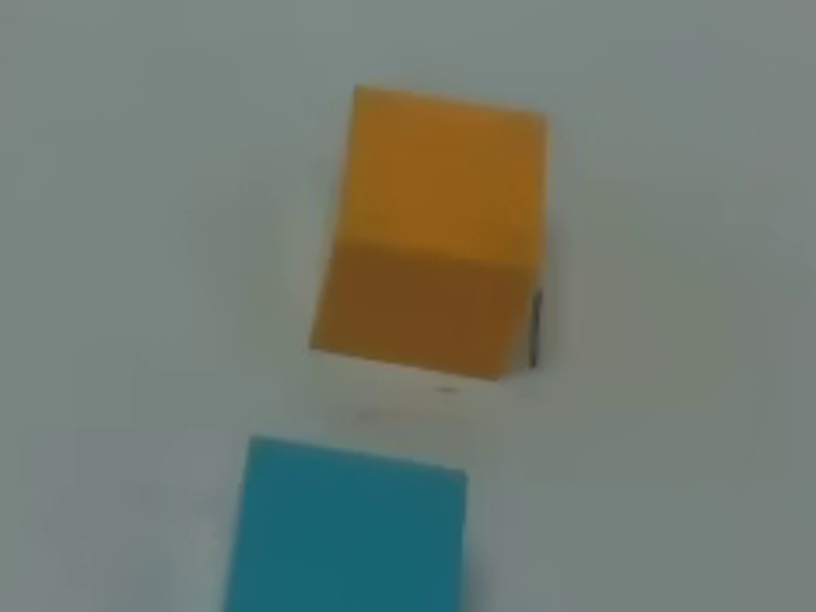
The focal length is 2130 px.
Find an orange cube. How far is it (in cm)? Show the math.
Location: (439, 225)
Opposite edges: (419, 365), (464, 103)
Size in pixels = √((464 − 419)² + (365 − 103)²) = 266 px
Physical size ≈ 5.4 cm
Depth = focal length × physical size / size in pixels = 2130 × 5.4 / 266 = 43.2 cm
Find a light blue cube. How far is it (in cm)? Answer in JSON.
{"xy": [341, 596], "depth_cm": 36.1}
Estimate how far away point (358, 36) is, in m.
0.490
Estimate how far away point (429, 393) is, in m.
0.432
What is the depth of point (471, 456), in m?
0.424
